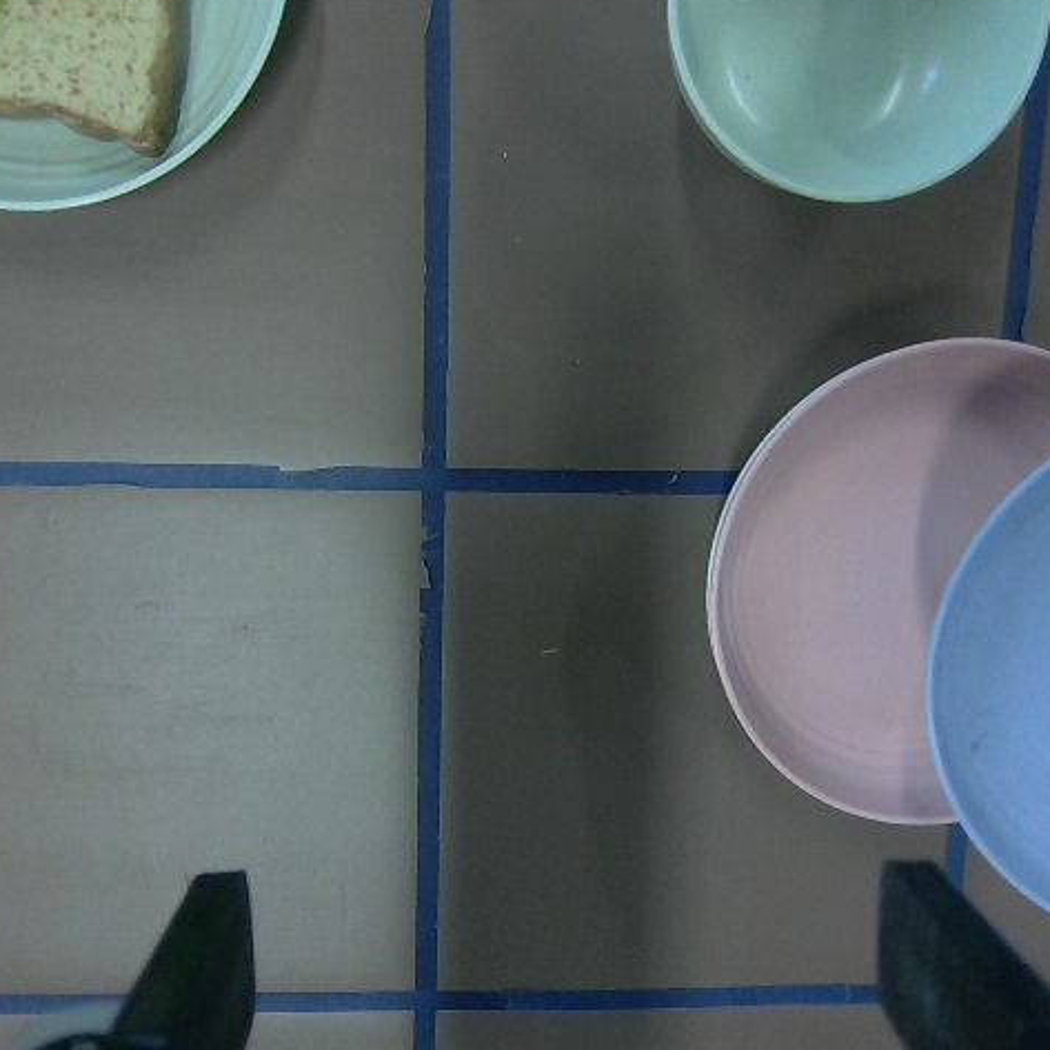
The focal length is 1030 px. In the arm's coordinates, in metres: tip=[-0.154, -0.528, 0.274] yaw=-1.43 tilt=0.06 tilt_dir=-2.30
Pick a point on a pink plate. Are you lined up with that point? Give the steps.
Pink plate: at (860, 500)
Spot straight below the gripper: (481, 555)
Gap right in the picture ≈ 0.159 m
Gap up in the picture ≈ 0.022 m
Picture right, in the arm's axes = (cos(yaw), sin(yaw)) = (cos(-1.43), sin(-1.43)) = (0.140, -0.990)
Picture up, in the arm's axes = (-sin(yaw), cos(yaw)) = (0.990, 0.140)
Move = gap right × picture right + gap up × picture up = 0.159 × (0.140, -0.990) + 0.022 × (0.990, 0.140) = (0.044, -0.154) m
Target = tip + move = (-0.154, -0.528) + (0.044, -0.154) = (-0.110, -0.682) m
Length of the move = √(0.044² + (-0.154)²) = 0.160 m
Lined up (within 0.02 m)? 0.160 ≥ 0.02, so no
